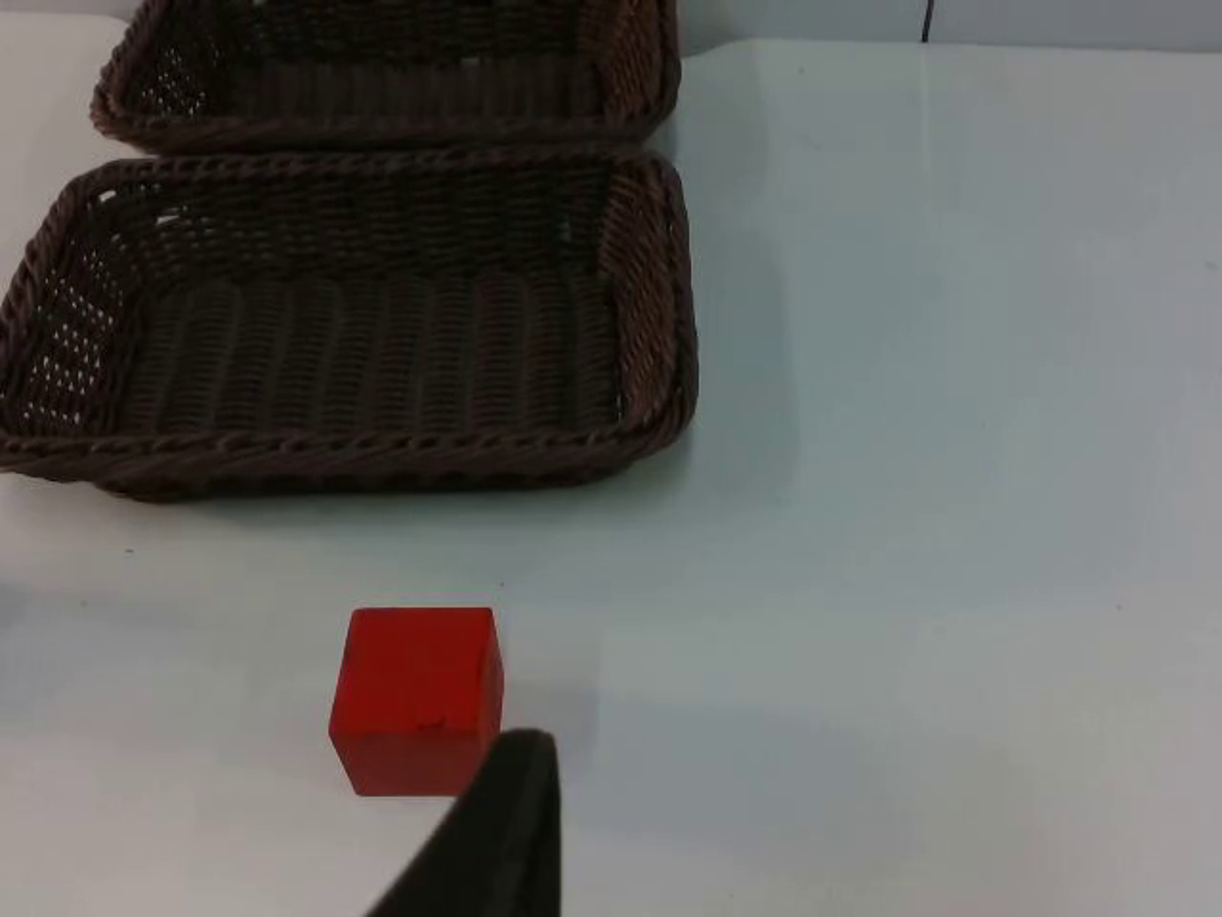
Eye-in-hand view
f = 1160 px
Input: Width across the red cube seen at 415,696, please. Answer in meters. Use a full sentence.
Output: To grasp the red cube seen at 415,696, the gripper must open about 0.06 m.
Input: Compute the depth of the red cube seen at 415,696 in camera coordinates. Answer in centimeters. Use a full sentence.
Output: The distance between the lens and the red cube seen at 415,696 is 38 cm.
